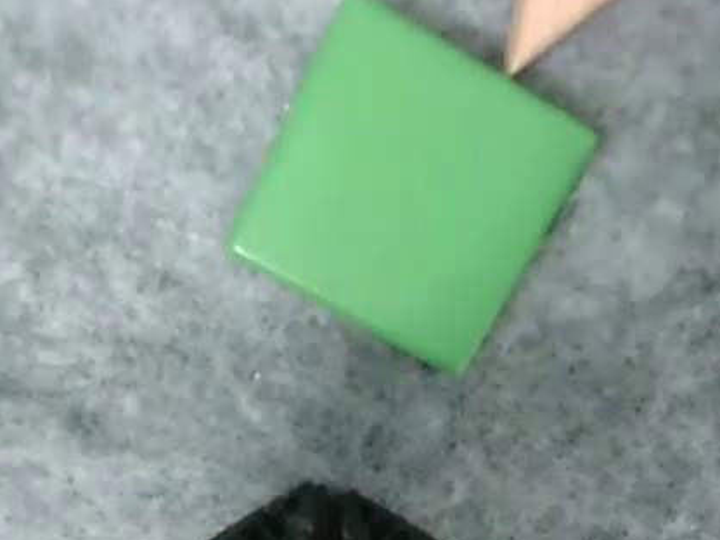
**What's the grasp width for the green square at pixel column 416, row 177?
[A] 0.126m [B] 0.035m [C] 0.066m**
[B]

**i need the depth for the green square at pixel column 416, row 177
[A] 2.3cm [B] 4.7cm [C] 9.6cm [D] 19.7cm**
[C]

